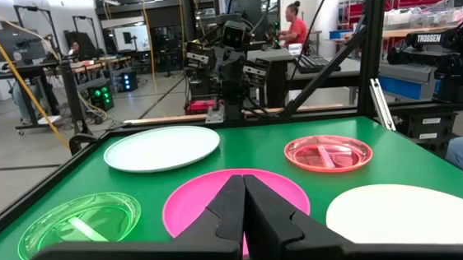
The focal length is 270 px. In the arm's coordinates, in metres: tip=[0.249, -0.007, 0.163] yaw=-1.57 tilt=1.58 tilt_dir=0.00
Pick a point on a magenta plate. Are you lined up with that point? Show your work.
Magenta plate: pixel (192, 210)
Where the gripper would land, going straight down: below the picture
Error right in the picture ≈ -0.065 m
Error up in the picture ≈ 0.236 m
Picture right, in the arm's axes = (cos(yaw), sin(yaw)) = (cos(-1.57), sin(-1.57)) = (0.001, -1.000)
Picture up, in the arm's axes = (-sin(yaw), cos(yaw)) = (1.000, 0.001)
Move = error right × picture right + error up × picture up = -0.065 × (0.001, -1.000) + 0.236 × (1.000, 0.001) = (0.236, 0.065) m
Goal = tip + move = (0.249, -0.007) + (0.236, 0.065) = (0.485, 0.058) m
Length of the move = √(0.236² + 0.065²) = 0.245 m
Lined up (within 0.02 m)? 0.245 ≥ 0.02, so no
